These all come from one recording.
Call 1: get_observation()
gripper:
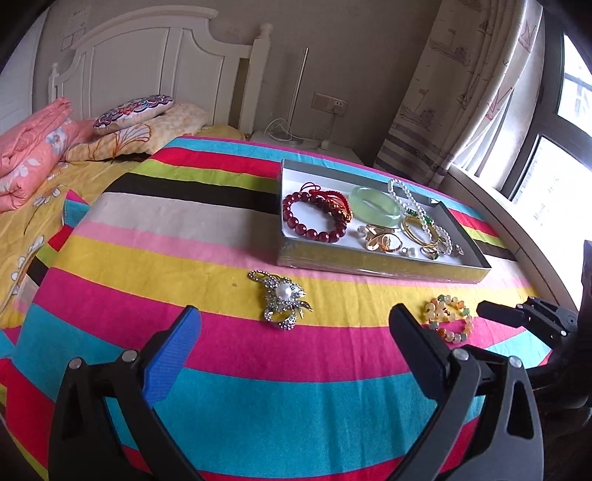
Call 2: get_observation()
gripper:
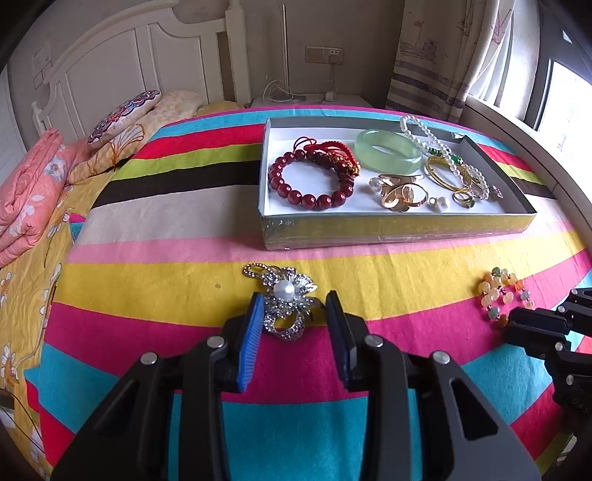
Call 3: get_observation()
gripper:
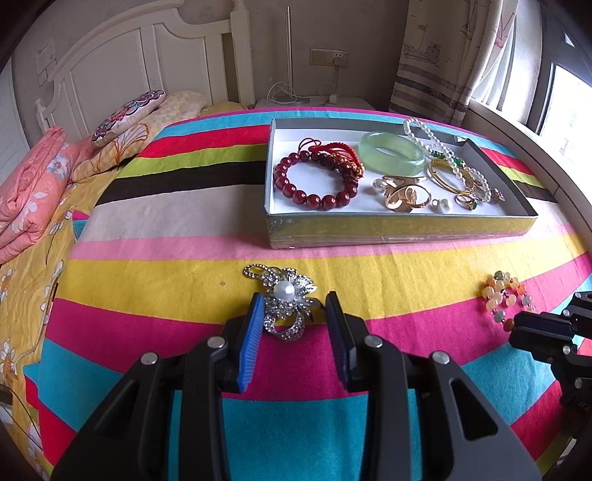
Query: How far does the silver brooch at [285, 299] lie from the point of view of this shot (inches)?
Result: 4.9
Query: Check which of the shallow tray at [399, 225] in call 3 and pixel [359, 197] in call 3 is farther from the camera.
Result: pixel [359, 197] in call 3
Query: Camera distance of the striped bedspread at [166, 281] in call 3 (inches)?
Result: 5.5
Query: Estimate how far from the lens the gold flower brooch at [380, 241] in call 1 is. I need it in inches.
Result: 9.2
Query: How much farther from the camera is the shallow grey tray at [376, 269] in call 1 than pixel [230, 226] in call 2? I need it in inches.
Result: 1.2
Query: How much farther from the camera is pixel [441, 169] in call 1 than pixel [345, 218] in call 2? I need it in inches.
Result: 19.4
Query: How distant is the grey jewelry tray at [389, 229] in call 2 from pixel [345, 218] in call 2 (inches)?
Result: 1.4
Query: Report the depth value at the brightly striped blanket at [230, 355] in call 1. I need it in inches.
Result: 5.0
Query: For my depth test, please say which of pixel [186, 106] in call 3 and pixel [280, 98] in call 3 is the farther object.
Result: pixel [280, 98] in call 3
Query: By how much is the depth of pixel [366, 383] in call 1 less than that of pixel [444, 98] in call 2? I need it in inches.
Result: 16.9
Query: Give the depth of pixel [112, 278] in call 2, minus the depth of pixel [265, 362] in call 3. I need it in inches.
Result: 1.2
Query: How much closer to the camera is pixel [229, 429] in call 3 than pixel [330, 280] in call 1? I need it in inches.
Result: 4.4
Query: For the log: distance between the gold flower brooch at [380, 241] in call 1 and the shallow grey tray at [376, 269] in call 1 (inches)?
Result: 1.8
